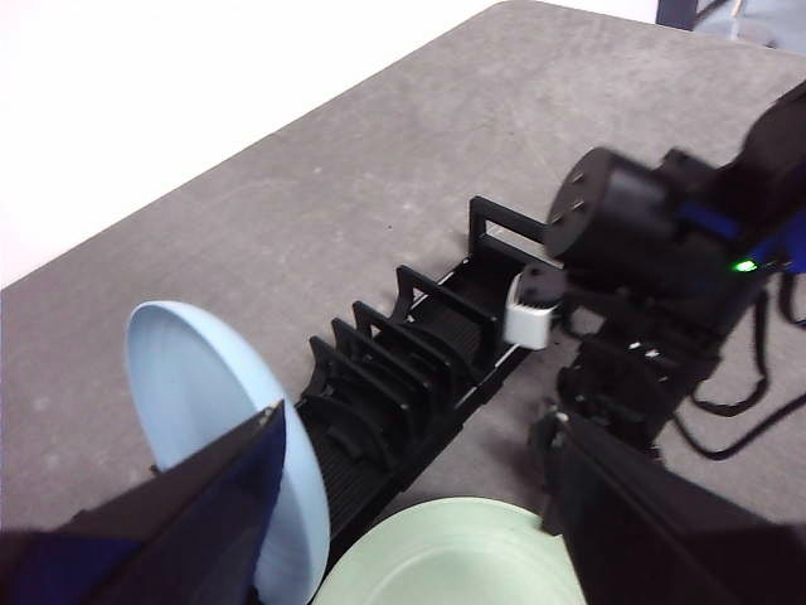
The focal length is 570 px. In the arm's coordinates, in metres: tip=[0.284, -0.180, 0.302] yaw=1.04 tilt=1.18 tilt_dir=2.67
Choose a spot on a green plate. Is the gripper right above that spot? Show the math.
Green plate: at (462, 551)
Going straight down, the gripper lands: below the picture
Offset right in the picture: about -0.009 m
Offset up in the picture: about 0.092 m
Picture right, in the arm's axes = (cos(yaw), sin(yaw)) = (cos(1.04), sin(1.04)) = (0.506, 0.862)
Picture up, in the arm's axes = (-sin(yaw), cos(yaw)) = (-0.862, 0.506)
Move = offset right * picture right + offset up * picture up = -0.009 * (0.506, 0.862) + 0.092 * (-0.862, 0.506) = (-0.084, 0.039) m
Target = tip + move = (0.284, -0.180) + (-0.084, 0.039) = (0.200, -0.141) m
Length of the move = sqrt((-0.084)^2 + 0.039^2) = 0.093 m
Lined up (within 0.02 m)? 0.093 >= 0.02, so no
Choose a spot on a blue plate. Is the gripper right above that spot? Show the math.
Blue plate: at (199, 381)
Going straight down, the gripper lands: below the picture
Offset right in the picture: about -0.166 m
Offset up in the picture: about 0.165 m
Picture right, in the arm's axes = (cos(yaw), sin(yaw)) = (cos(1.04), sin(1.04)) = (0.506, 0.862)
Picture up, in the arm's axes = (-sin(yaw), cos(yaw)) = (-0.862, 0.506)
Move = offset right * picture right + offset up * picture up = -0.166 * (0.506, 0.862) + 0.165 * (-0.862, 0.506) = (-0.226, -0.060) m
Target = tip + move = (0.284, -0.180) + (-0.226, -0.060) = (0.058, -0.240) m
Length of the move = sqrt((-0.226)^2 + (-0.060)^2) = 0.234 m
Lined up (within 0.02 m)? 0.234 >= 0.02, so no
